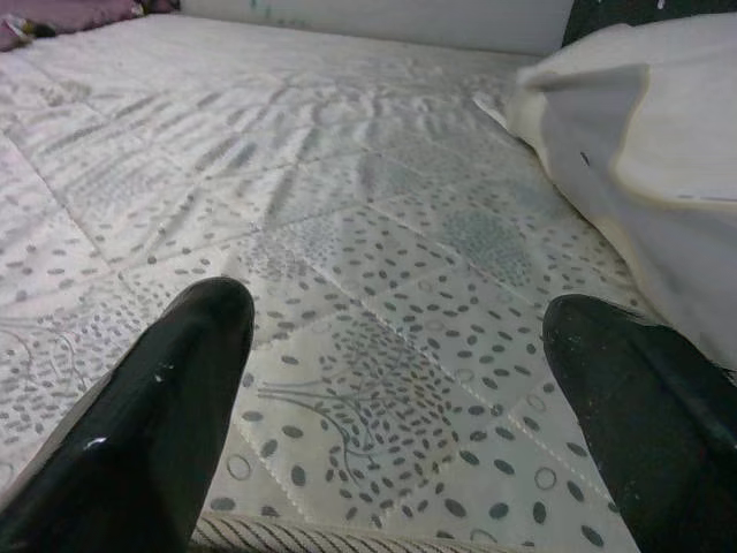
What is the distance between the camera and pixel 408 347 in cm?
24.7

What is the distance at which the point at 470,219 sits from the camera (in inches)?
15.36

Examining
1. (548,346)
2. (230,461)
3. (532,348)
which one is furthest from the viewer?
(532,348)

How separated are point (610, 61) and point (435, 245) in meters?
0.259

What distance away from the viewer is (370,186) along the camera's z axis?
1.383 ft

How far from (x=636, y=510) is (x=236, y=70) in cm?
81.5

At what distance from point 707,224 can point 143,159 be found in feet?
1.407

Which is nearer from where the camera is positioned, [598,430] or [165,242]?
[598,430]

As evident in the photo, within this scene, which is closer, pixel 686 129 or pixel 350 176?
pixel 686 129

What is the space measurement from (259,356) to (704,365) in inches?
7.63

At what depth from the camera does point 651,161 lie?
0.335 m

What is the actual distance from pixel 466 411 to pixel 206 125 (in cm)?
43.6

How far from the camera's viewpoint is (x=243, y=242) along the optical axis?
0.317 m

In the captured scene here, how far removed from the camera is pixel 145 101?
1.835ft

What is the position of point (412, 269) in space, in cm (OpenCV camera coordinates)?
(2.7, -0.5, 31.3)

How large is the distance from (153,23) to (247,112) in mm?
696

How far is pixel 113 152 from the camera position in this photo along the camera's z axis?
16.56 inches

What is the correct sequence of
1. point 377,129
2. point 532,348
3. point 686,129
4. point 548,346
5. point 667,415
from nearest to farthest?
point 667,415 < point 548,346 < point 532,348 < point 686,129 < point 377,129

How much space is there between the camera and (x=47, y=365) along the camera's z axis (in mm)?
211

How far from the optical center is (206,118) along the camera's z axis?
0.532 m

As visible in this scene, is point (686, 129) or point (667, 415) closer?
point (667, 415)

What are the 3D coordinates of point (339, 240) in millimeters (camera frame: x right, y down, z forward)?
(-24, -25, 332)

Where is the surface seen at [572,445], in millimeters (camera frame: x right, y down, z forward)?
(88, 75, 207)
